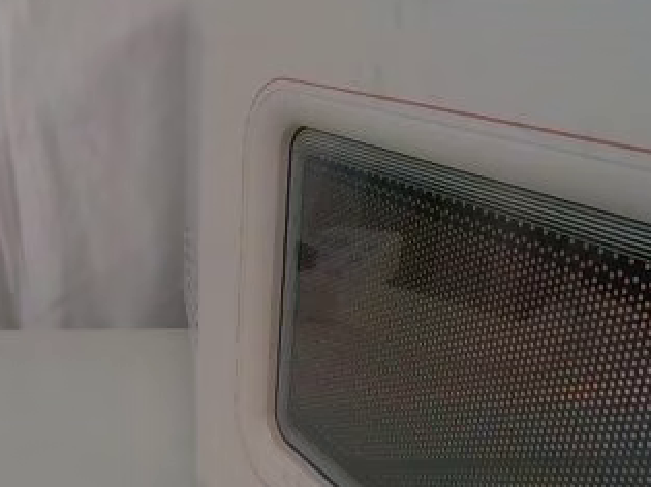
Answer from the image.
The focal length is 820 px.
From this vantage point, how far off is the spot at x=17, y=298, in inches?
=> It's about 25.6 inches away.
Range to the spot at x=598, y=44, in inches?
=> 7.3 inches.
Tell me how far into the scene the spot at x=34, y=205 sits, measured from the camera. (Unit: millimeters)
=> I'd estimate 636 millimeters.
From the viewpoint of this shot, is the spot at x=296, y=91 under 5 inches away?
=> no
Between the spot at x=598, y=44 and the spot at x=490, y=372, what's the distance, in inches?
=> That's roughly 3.6 inches.
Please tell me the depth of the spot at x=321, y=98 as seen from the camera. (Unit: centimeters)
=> 27.1 centimeters.
